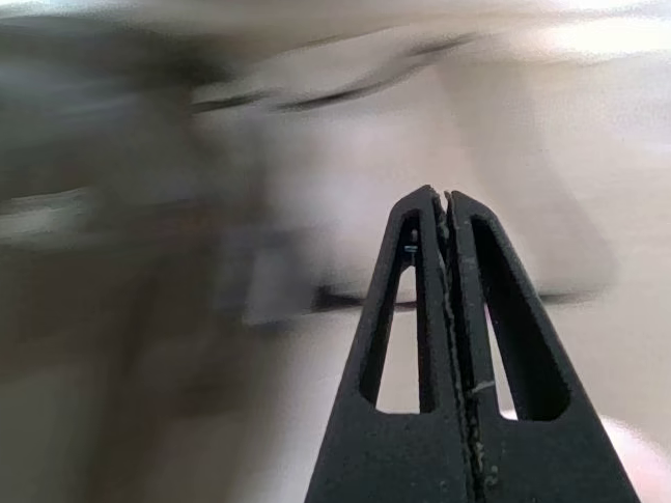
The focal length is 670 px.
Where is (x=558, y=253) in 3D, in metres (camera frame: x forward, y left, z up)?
(0.420, -0.142, -0.001)

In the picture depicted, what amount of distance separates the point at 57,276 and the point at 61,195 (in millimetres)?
35

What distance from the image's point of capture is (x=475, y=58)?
46.0 centimetres

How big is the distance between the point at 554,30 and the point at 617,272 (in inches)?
6.31

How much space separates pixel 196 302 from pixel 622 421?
10.05 inches

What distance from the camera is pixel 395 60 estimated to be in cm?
46.5

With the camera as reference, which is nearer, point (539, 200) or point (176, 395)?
point (176, 395)

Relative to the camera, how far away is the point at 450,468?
7.6 centimetres

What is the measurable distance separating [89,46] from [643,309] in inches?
13.23

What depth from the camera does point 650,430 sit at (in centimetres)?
38.2

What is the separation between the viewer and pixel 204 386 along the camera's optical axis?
1.054 feet

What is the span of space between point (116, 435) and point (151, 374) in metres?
0.028

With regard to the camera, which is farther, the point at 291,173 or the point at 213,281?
the point at 291,173

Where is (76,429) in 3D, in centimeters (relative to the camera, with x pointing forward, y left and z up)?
(27.7, 10.3, -7.2)

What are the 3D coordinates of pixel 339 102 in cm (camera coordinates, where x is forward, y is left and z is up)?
(47.6, -0.3, 10.6)

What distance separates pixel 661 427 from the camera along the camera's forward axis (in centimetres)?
38.1

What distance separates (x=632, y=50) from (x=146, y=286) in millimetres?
336

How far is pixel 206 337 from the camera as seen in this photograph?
0.321m

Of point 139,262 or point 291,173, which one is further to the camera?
point 291,173

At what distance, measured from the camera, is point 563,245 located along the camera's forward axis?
421mm

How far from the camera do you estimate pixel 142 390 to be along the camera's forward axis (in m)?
0.296
